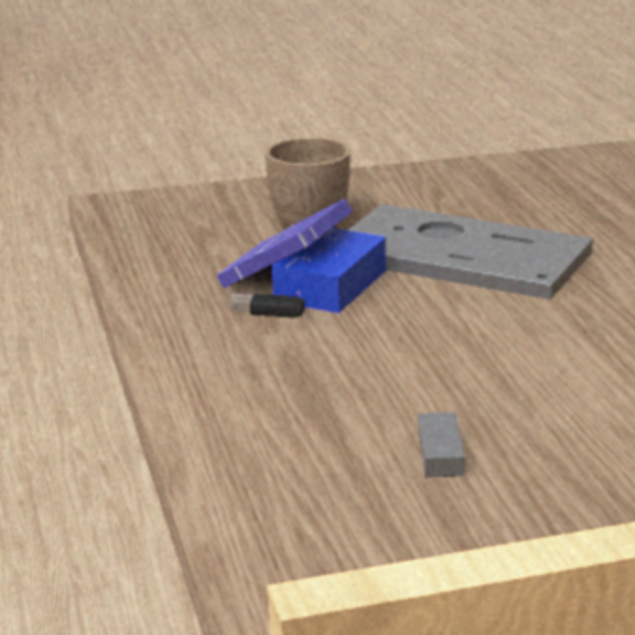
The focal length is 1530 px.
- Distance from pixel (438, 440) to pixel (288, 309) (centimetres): 21.6
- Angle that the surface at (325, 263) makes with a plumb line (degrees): 89
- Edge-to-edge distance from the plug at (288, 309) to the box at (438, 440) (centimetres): 17.7
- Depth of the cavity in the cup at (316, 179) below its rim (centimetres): 5.7
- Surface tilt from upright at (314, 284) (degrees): 1
